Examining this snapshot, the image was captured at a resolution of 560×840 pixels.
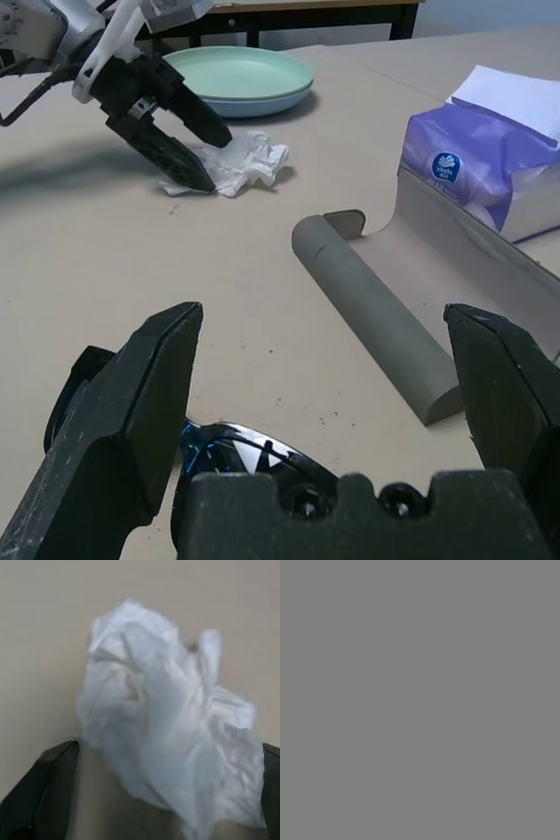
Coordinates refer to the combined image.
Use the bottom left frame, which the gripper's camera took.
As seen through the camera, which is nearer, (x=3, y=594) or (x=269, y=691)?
(x=269, y=691)

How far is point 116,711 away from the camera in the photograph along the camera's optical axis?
0.117 meters

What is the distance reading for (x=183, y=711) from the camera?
0.115 m

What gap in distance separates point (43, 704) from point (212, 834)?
0.286 ft

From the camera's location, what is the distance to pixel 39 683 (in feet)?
0.460

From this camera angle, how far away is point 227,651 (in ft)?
0.461

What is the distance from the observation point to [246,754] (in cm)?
11.0

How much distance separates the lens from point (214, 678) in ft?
0.404

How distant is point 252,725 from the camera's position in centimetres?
12.7

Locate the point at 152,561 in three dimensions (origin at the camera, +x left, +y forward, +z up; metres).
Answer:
(-0.006, 0.162, 0.070)

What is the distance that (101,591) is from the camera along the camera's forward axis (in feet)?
0.516

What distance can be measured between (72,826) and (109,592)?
109 millimetres

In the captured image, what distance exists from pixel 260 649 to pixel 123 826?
9.5 cm

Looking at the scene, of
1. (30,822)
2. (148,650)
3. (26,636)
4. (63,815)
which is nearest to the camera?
(30,822)

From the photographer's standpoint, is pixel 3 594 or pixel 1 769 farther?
pixel 3 594

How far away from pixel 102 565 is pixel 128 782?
0.111 metres

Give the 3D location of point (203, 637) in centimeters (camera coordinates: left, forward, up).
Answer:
(-2.8, 14.0, 2.8)
